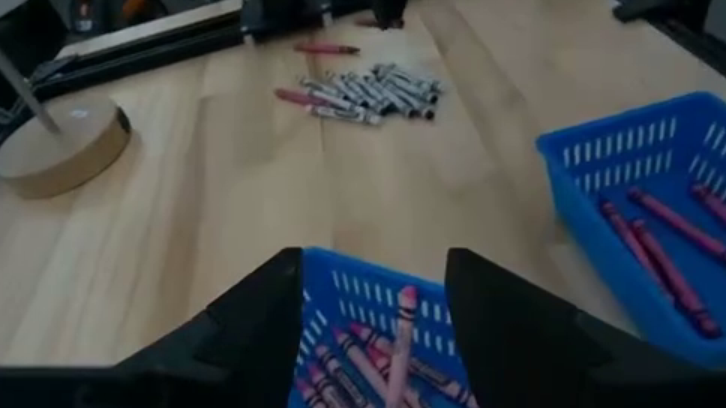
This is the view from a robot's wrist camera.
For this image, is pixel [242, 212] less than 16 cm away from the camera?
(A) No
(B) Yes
A
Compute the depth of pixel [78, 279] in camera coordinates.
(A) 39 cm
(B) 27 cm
A
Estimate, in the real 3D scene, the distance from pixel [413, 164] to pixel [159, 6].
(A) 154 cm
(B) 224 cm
B
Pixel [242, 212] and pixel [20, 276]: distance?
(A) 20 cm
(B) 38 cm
A
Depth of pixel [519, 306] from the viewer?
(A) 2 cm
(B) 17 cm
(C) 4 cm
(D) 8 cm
D
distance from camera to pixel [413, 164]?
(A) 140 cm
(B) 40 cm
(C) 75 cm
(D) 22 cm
B
